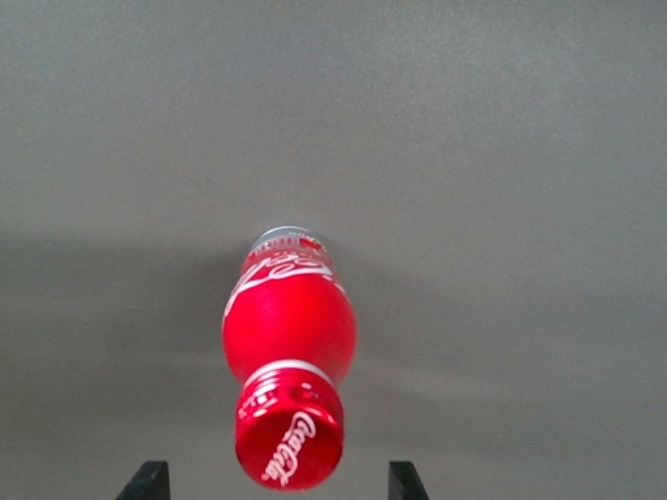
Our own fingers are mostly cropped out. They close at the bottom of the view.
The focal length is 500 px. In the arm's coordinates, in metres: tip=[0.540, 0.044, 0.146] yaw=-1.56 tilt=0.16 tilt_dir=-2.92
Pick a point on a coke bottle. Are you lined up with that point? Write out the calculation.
Coke bottle: at (287, 317)
Spot straight below the gripper: (279, 326)
Offset right in the picture ≈ 0.007 m
Offset up in the picture ≈ 0.048 m
Picture right, in the arm's axes = (cos(yaw), sin(yaw)) = (cos(-1.56), sin(-1.56)) = (0.011, -1.000)
Picture up, in the arm's axes = (-sin(yaw), cos(yaw)) = (1.000, 0.011)
Move = offset right × picture right + offset up × picture up = 0.007 × (0.011, -1.000) + 0.048 × (1.000, 0.011) = (0.048, -0.006) m
Goal = tip + move = (0.540, 0.044) + (0.048, -0.006) = (0.588, 0.038) m
Length of the move = √(0.048² + (-0.006)²) = 0.048 m
Lined up (within 0.02 m)? 0.048 ≥ 0.02, so no
